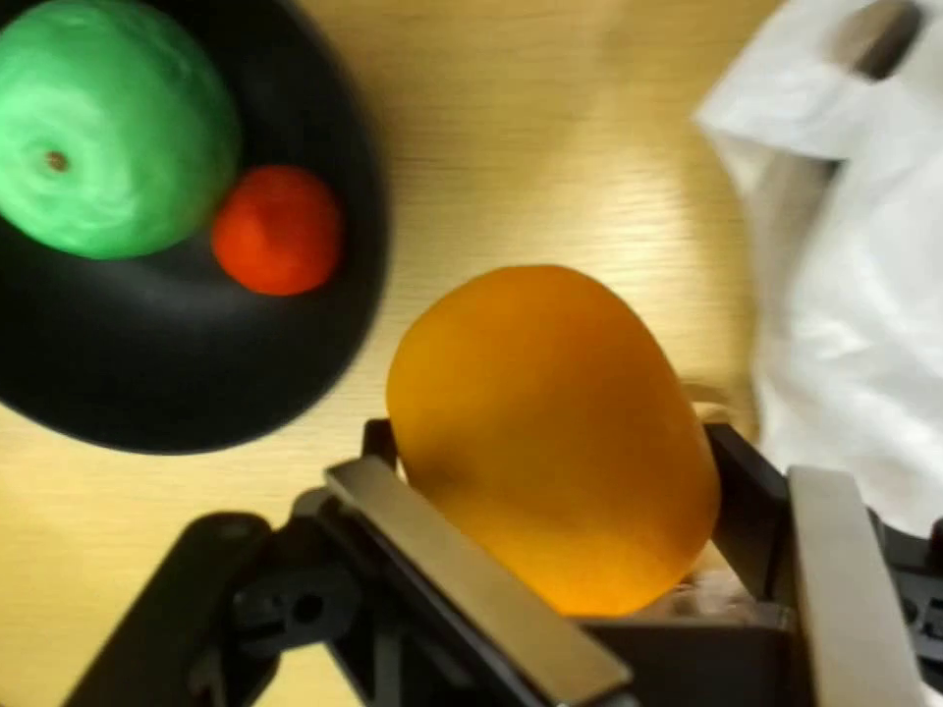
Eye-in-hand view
the small red fruit near (277, 231) width, estimated - 1.7 inches.
spatial distance the green apple near (98, 128) to the black bowl near (129, 354) - 4.4 inches.
